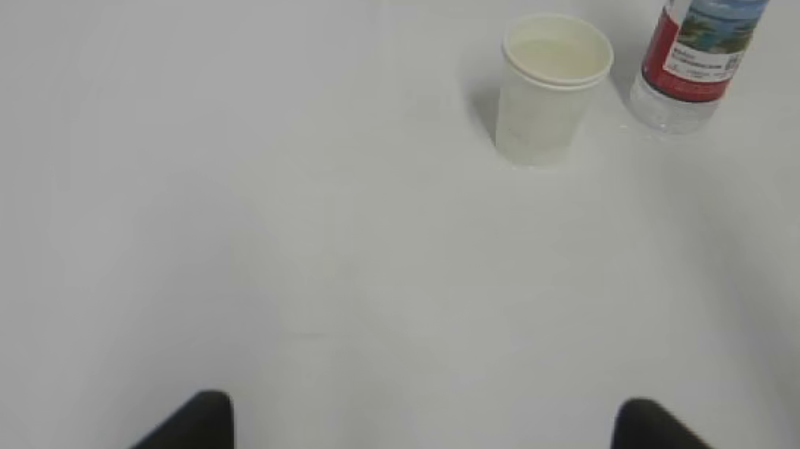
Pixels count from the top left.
width (the cup) - 5.9 cm
Euclidean distance the cup near column 550, row 87 to the bottle near column 705, row 43 - 11.8 cm
the cup observed depth - 44.3 cm
